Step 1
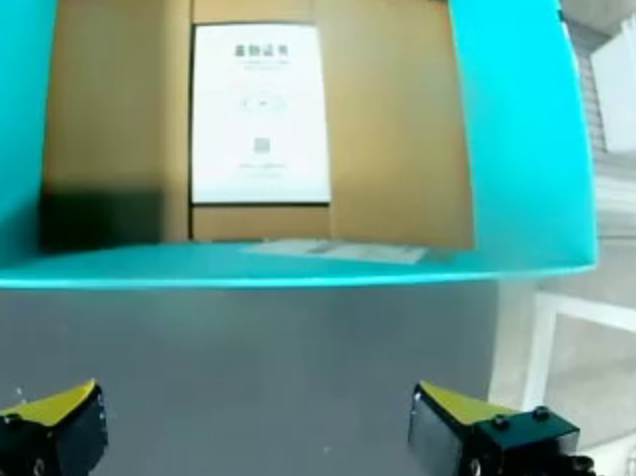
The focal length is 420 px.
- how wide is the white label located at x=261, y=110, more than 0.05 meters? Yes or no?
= Yes.
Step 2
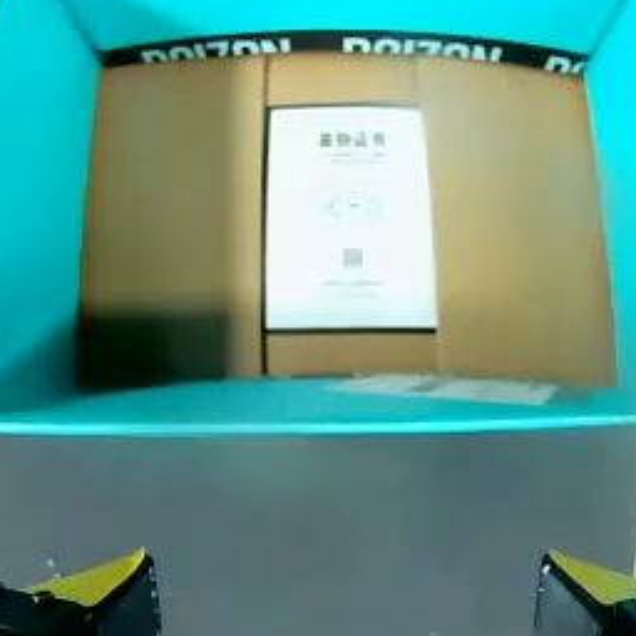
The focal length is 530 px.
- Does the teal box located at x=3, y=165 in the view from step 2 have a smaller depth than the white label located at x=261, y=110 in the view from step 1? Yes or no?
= Yes.
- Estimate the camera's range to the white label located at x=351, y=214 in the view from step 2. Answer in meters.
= 0.349
